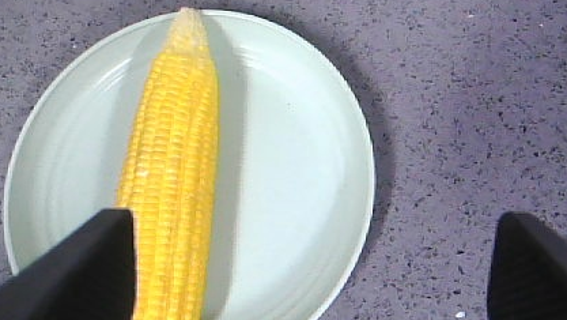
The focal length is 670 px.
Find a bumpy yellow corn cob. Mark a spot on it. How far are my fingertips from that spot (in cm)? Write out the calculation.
Where the fingertips would meet: pixel (314, 256), depth ≈ 12.0 cm
Bumpy yellow corn cob: pixel (169, 174), depth ≈ 32.8 cm
Forward = object depth - fingertip depth = 32.8 - 12.0 = 20.8 cm
Right of the fingertips ≈ -7.0 cm
Down from the fingertips ≈ 1.2 cm
Distance = sqrt(forward^2 + right^2 + down^2) = sqrt(20.8^2 + (-7.0)^2 + 1.2^2) = 22.0 cm
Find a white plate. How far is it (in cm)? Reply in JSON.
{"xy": [295, 187], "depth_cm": 36.4}
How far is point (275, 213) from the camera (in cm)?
36.0
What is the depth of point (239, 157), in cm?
37.4
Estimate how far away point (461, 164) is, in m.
0.367
